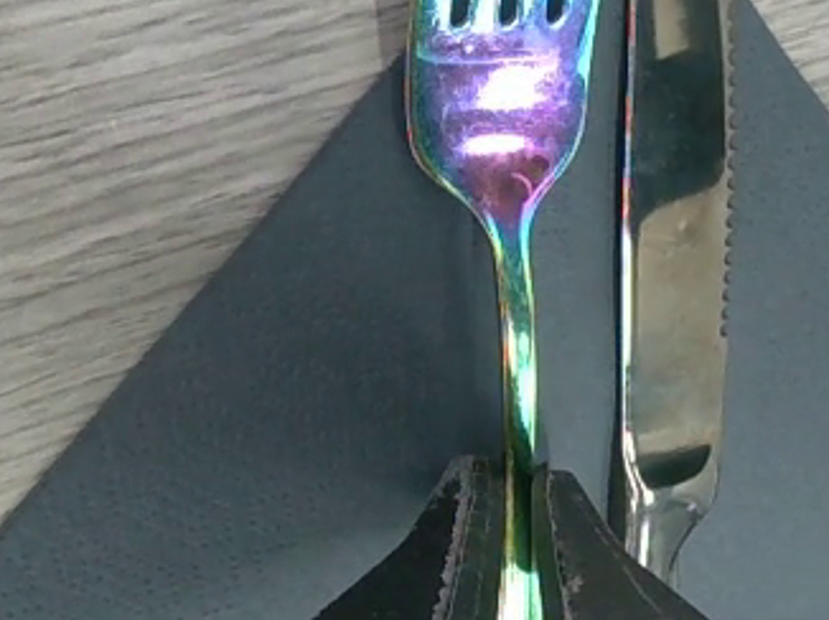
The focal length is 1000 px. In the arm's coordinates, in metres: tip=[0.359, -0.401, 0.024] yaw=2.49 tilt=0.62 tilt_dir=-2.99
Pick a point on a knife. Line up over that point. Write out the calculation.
Knife: at (677, 41)
Going straight down, the gripper lands at: (497, 470)
Gap right in the picture ≈ 0.023 m
Gap up in the picture ≈ 0.063 m
Picture right, in the arm's axes = (cos(yaw), sin(yaw)) = (cos(2.49), sin(2.49)) = (-0.795, 0.606)
Picture up, in the arm's axes = (-sin(yaw), cos(yaw)) = (-0.606, -0.795)
Move = gap right × picture right + gap up × picture up = 0.023 × (-0.795, 0.606) + 0.063 × (-0.606, -0.795) = (-0.056, -0.036) m
Target = tip + move = (0.359, -0.401) + (-0.056, -0.036) = (0.303, -0.437) m
Length of the move = √((-0.056)² + (-0.036)²) = 0.067 m
Lined up to begin with (within 0.02 m)? 0.067 ≥ 0.02, so no
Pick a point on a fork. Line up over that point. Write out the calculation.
Fork: at (497, 82)
Going straight down, the gripper lands at: (497, 470)
Gap right in the picture ≈ -0.004 m
Gap up in the picture ≈ 0.060 m
Picture right, in the arm's axes = (cos(yaw), sin(yaw)) = (cos(2.49), sin(2.49)) = (-0.795, 0.606)
Picture up, in the arm's axes = (-sin(yaw), cos(yaw)) = (-0.606, -0.795)
Move = gap right × picture right + gap up × picture up = -0.004 × (-0.795, 0.606) + 0.060 × (-0.606, -0.795) = (-0.033, -0.050) m
Target = tip + move = (0.359, -0.401) + (-0.033, -0.050) = (0.326, -0.451) m
Length of the move = √((-0.033)² + (-0.050)²) = 0.060 m
Lined up to begin with (within 0.02 m)? 0.060 ≥ 0.02, so no
